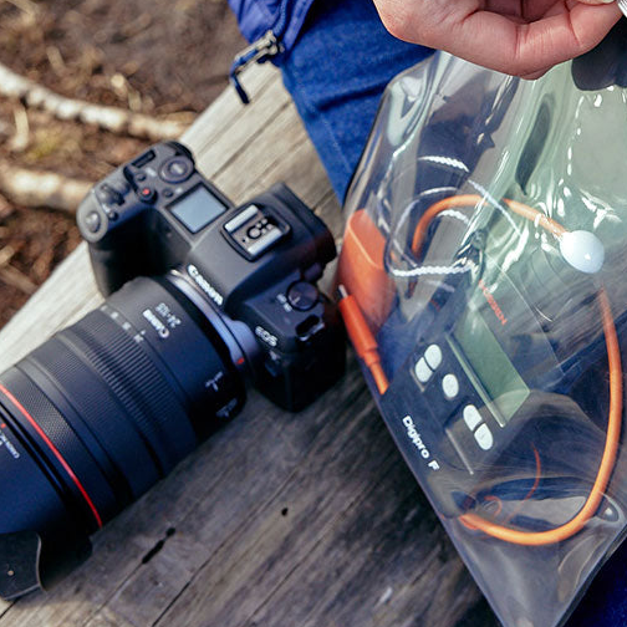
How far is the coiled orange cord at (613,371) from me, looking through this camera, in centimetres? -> Approximately 56.9 cm.
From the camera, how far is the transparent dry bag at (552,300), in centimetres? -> Depth: 58.1 cm.
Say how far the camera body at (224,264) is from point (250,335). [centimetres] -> Looks like 3.6 cm.
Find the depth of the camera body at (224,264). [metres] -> 0.647 m or so.
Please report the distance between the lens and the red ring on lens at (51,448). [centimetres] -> It's roughly 61.1 cm from the lens.
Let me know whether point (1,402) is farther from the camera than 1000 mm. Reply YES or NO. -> NO.
